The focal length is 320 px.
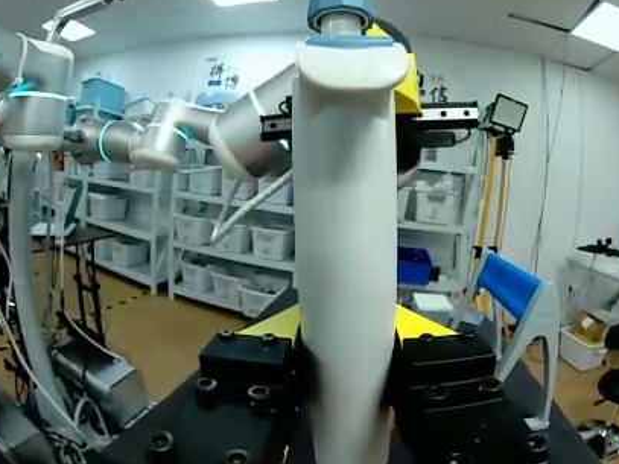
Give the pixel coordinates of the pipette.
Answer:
[347,215]

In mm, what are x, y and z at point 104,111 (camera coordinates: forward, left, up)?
(2890, 2365, 1229)

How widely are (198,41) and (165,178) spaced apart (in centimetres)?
157.8

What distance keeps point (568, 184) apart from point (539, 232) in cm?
55.4

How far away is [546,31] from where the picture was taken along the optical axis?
66.51 inches

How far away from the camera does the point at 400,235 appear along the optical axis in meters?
2.637

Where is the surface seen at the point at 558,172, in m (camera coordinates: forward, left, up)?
(2.252, -2.269, 0.478)

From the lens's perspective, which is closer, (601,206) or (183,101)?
(183,101)

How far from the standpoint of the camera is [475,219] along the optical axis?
197.4cm

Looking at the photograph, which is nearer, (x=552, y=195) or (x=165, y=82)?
(x=552, y=195)

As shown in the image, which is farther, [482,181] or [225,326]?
[225,326]

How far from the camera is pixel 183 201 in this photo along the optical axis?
301.9cm

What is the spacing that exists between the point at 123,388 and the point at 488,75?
3355 millimetres

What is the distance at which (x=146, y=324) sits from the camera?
211.8cm

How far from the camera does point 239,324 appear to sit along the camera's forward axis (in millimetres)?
2407

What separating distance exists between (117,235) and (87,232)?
5.844 feet

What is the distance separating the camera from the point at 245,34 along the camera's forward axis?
2.805 metres

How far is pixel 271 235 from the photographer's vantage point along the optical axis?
2.390 metres
